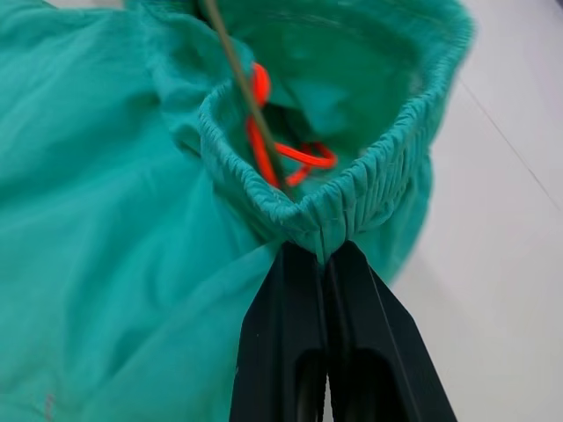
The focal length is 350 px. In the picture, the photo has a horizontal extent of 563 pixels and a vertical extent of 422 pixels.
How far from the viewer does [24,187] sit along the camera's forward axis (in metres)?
0.140

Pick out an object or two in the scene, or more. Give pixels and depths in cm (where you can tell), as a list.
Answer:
- shorts [114, 229]: 13.2 cm
- wire hanger [257, 115]

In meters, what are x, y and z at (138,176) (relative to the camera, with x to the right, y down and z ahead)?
(-0.059, -0.015, 0.145)

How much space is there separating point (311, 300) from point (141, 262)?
0.082 meters

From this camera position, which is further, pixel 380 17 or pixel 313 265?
pixel 380 17

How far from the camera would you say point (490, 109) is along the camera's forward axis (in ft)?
0.996

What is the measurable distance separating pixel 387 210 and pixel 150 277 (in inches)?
3.29

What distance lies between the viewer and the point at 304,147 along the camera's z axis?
17.9 cm

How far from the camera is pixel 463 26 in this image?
0.102 meters

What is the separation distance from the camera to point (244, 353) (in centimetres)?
6.2

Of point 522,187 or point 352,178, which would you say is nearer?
point 352,178

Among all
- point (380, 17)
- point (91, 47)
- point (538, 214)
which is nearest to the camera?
point (380, 17)

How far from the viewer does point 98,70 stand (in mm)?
170

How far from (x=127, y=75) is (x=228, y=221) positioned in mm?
98

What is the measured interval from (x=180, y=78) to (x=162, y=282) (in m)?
0.088

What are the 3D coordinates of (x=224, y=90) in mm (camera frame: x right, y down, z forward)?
(-18, -41, 118)

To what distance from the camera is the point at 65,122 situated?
0.152 metres

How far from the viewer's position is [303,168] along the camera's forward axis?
15.9 cm
